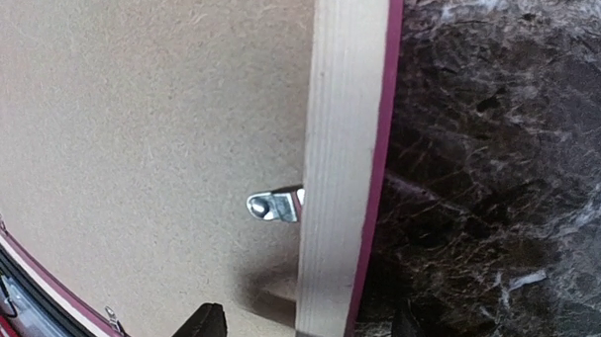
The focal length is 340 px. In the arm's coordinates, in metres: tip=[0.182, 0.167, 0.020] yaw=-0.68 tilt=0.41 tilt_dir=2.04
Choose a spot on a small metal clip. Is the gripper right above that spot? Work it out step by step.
Small metal clip: at (280, 205)
Spot straight below the gripper: (310, 317)
Gap right in the picture ≈ -0.010 m
Gap up in the picture ≈ 0.037 m
Picture right, in the arm's axes = (cos(yaw), sin(yaw)) = (cos(-0.68), sin(-0.68)) = (0.778, -0.629)
Picture up, in the arm's axes = (-sin(yaw), cos(yaw)) = (0.629, 0.778)
Move = gap right × picture right + gap up × picture up = -0.010 × (0.778, -0.629) + 0.037 × (0.629, 0.778) = (0.015, 0.035) m
New position = tip + move = (0.182, 0.167) + (0.015, 0.035) = (0.197, 0.202) m
Distance to move = √(0.015² + 0.035²) = 0.038 m
Lined up (within 0.02 m)? 0.038 ≥ 0.02, so no
